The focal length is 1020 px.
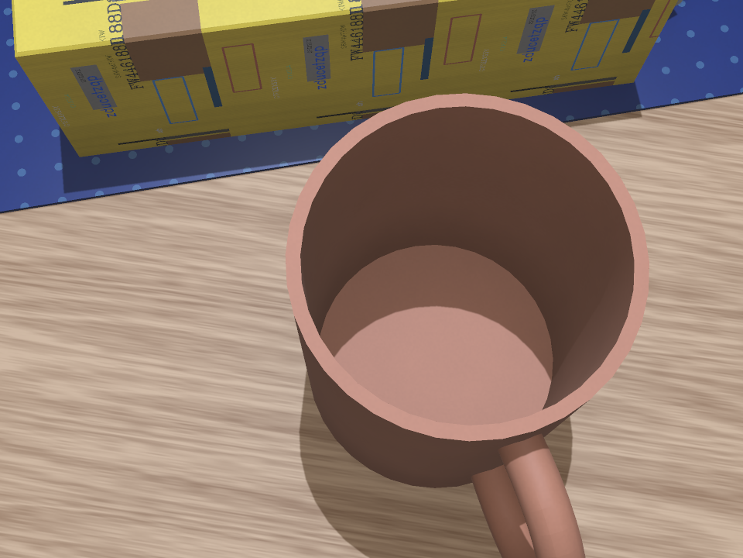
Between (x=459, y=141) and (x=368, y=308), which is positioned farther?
(x=368, y=308)

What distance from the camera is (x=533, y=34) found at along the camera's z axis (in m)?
0.281

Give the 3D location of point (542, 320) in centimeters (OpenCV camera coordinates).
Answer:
(4.9, 1.2, 29.5)

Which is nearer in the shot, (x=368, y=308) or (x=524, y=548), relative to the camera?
(x=524, y=548)

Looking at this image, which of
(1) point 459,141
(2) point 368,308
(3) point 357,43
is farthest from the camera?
(2) point 368,308

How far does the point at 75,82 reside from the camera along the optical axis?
26.8 centimetres

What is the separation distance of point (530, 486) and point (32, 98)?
202mm

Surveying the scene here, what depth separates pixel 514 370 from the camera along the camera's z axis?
0.954 ft

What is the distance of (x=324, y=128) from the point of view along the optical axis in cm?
31.5

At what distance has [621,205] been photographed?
0.209 metres

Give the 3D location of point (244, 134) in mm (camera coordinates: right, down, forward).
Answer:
(-39, -44, 313)

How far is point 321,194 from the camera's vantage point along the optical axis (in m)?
0.214

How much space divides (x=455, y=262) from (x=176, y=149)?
0.301 feet

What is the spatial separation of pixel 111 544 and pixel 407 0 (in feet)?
0.541

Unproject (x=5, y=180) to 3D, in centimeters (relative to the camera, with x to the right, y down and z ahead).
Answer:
(-11.0, -3.0, 30.9)

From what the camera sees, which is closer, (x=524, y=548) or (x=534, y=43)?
(x=524, y=548)

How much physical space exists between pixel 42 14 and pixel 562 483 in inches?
6.61

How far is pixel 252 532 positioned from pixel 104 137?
0.121 metres

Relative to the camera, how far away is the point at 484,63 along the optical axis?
29.2cm

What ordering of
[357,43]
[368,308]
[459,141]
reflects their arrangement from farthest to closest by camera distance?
[368,308] → [357,43] → [459,141]

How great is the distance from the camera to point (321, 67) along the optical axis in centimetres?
28.0

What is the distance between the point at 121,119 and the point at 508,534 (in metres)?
0.156

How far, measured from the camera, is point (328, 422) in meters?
0.274
